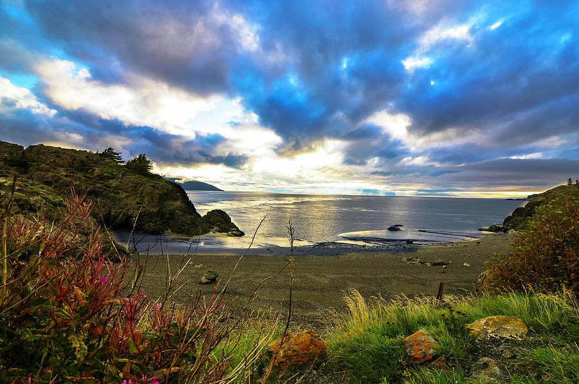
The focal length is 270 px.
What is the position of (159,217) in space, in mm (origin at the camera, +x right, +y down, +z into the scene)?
(-12413, 2421, 25781)

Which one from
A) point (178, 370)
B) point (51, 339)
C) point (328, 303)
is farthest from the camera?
point (328, 303)

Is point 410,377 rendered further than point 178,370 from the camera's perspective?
Yes

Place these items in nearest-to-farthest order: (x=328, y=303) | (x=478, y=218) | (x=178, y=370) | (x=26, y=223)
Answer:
(x=178, y=370)
(x=26, y=223)
(x=328, y=303)
(x=478, y=218)

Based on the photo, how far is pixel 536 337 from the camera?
163 inches

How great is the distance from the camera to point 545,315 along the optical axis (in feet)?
15.5

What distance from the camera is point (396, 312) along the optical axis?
6.04 metres

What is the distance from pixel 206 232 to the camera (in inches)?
1120

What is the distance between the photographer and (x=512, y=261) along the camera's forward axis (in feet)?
23.1

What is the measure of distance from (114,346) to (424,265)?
18.9 metres

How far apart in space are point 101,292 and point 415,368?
4.34 m

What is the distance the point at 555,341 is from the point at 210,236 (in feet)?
87.7

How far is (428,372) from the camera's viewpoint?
361 cm

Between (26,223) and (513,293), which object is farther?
(513,293)

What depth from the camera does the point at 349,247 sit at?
27438 mm

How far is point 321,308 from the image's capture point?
952 cm

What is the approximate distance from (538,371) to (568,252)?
144 inches

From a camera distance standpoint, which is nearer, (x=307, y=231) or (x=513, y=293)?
(x=513, y=293)

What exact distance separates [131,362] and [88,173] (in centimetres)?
3092

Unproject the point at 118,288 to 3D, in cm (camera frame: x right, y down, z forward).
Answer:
(-94, 53, 149)

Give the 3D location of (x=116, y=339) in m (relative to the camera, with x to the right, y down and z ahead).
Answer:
(-0.88, 0.75, 1.37)

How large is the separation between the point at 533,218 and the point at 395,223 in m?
50.0

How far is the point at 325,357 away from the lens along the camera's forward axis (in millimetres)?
4781
